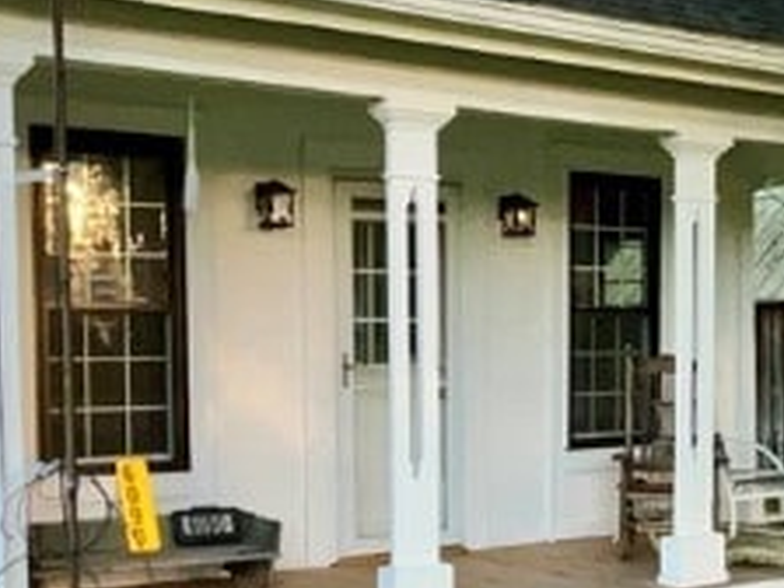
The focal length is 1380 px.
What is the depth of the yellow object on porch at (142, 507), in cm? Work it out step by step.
Endpoints: (127, 456), (149, 558)
Real size ≈ 39.5 cm
Size in the image = √((149 - 127)² + (558 - 456)²) = 104 px
Depth = focal length · real size / size in the image = 1380 · 39.5 / 104 = 524.1 cm
